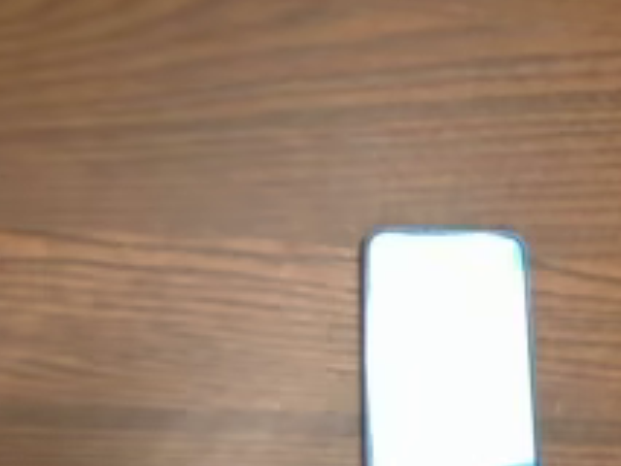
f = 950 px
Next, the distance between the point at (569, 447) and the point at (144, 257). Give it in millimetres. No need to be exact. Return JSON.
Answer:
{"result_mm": 205}
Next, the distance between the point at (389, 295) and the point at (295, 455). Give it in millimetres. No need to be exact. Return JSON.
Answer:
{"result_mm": 78}
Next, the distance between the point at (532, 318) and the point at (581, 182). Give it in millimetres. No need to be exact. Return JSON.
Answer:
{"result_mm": 73}
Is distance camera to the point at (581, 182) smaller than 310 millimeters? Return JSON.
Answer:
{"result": false}
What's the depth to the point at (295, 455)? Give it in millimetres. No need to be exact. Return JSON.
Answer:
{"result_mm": 406}
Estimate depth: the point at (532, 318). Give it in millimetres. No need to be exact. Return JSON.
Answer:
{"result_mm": 434}
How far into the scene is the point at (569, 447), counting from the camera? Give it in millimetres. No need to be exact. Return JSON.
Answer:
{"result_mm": 424}
